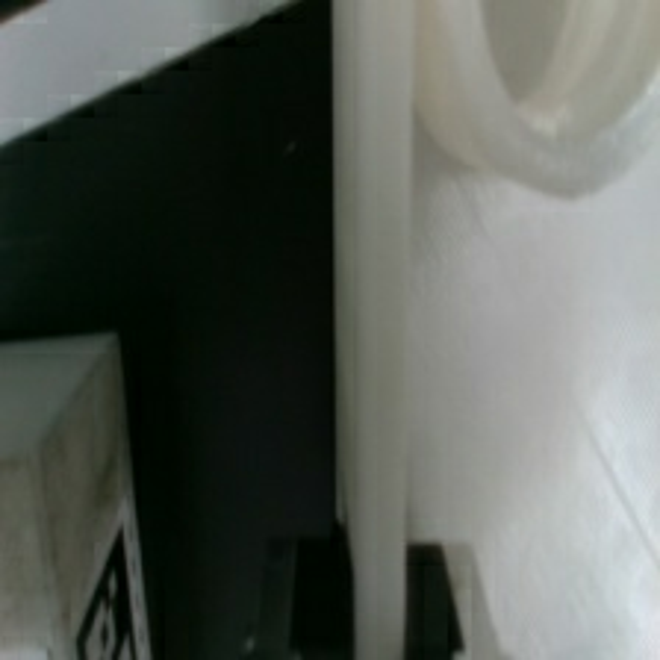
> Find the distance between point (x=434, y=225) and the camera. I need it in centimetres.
about 8.7 centimetres
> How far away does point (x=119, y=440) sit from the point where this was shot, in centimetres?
about 9.2 centimetres
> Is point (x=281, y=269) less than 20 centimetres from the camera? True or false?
true
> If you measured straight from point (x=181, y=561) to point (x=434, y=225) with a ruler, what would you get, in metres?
about 0.067 metres
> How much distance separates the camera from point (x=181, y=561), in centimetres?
about 10.2 centimetres
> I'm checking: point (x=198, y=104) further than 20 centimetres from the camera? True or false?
false
